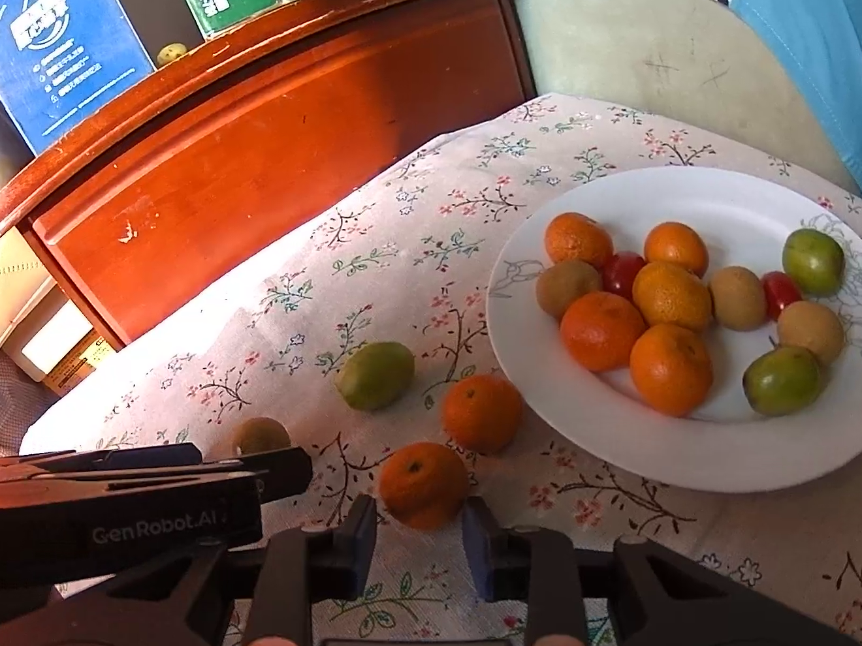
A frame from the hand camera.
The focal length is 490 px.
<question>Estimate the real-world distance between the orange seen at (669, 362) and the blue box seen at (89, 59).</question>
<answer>18.5 inches</answer>
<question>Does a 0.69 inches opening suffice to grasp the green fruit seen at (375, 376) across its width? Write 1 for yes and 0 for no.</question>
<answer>0</answer>
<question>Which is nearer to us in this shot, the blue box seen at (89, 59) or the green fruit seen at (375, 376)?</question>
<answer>the green fruit</answer>
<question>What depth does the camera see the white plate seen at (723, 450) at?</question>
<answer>5.5 inches</answer>
